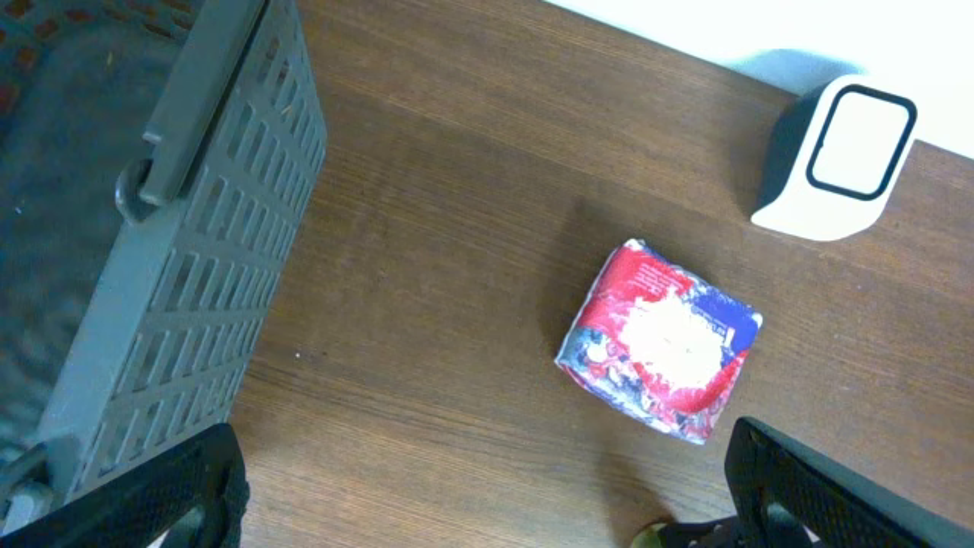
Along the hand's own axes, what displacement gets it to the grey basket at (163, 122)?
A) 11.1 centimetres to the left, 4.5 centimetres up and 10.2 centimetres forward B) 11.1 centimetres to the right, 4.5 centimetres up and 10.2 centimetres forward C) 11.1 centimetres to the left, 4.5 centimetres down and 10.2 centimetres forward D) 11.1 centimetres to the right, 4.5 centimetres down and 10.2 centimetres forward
A
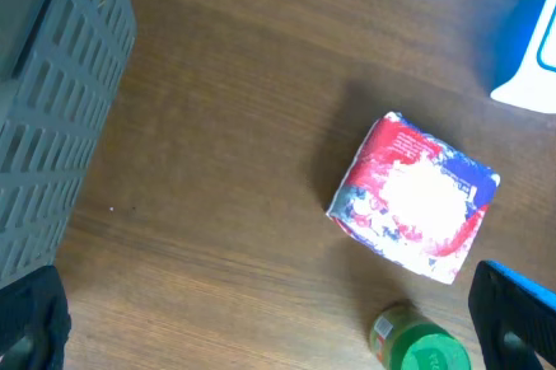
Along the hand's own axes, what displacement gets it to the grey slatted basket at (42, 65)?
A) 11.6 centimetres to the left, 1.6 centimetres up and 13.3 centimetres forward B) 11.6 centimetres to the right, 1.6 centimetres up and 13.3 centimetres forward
A
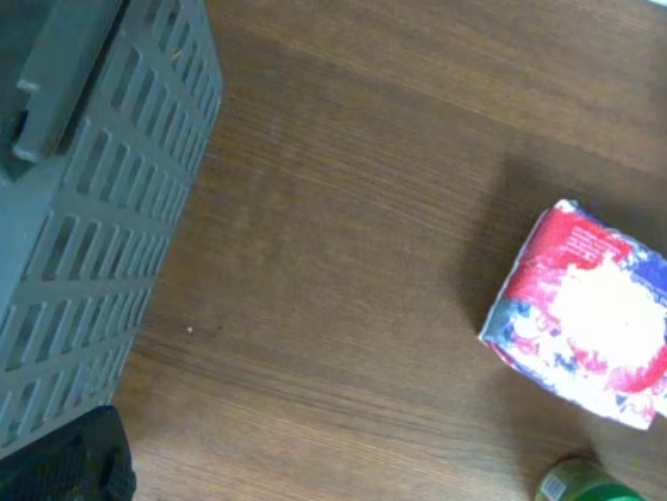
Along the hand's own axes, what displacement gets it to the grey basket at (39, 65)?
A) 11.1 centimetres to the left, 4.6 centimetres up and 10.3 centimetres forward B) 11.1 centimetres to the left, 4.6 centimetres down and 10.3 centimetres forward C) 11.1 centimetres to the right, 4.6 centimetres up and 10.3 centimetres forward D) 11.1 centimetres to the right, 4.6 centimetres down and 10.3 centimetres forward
A
